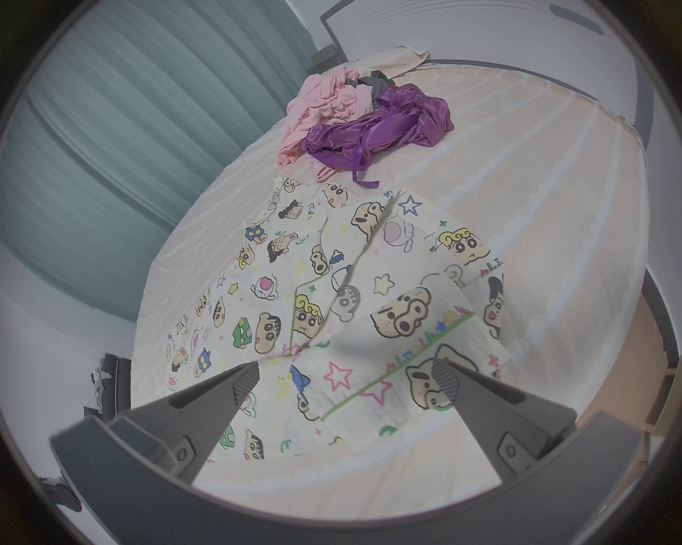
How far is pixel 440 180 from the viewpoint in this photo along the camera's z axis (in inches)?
8.00

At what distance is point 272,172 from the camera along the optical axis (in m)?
0.450

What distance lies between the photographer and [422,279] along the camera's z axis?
0.525ft

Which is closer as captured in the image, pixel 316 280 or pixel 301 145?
pixel 316 280

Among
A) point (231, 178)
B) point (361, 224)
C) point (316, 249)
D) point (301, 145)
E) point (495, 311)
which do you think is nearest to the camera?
point (495, 311)

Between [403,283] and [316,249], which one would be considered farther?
[316,249]

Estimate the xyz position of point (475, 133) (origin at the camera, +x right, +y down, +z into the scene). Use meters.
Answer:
(0.216, -0.225, 0.210)

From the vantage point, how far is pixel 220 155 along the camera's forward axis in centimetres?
102.7

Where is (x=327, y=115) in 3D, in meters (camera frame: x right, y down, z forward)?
(-0.034, -0.390, 0.370)

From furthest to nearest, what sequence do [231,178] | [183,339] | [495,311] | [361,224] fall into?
1. [231,178]
2. [183,339]
3. [361,224]
4. [495,311]

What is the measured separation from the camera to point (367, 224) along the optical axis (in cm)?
19.4

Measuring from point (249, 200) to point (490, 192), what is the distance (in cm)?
50.3

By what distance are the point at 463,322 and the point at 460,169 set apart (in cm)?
20.3

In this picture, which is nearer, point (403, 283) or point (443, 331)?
point (443, 331)

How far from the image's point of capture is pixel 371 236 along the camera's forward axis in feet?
0.669

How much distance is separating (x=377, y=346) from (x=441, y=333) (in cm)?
5.0

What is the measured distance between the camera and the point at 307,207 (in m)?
0.274

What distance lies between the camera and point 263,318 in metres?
0.225

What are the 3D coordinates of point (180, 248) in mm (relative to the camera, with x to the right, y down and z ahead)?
(-667, -99, 613)

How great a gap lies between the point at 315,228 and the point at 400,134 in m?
0.205

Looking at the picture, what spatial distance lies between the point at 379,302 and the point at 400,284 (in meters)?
0.025

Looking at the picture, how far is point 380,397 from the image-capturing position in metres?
0.121

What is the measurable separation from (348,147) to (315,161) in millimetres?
77
